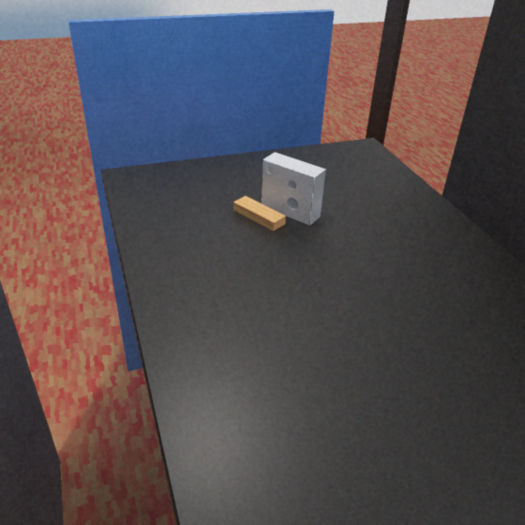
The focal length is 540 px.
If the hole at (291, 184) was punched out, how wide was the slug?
Approx. 1.6 cm

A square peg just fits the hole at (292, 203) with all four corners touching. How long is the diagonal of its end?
Approx. 2.2 cm

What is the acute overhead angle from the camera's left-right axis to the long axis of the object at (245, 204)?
Approx. 42 degrees

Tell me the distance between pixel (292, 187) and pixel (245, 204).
Approx. 8.3 cm

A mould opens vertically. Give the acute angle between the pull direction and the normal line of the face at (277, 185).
Approx. 90 degrees

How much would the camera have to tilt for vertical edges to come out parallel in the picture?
Approx. 37 degrees

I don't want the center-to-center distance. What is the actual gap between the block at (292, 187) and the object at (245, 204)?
Approx. 1.3 cm

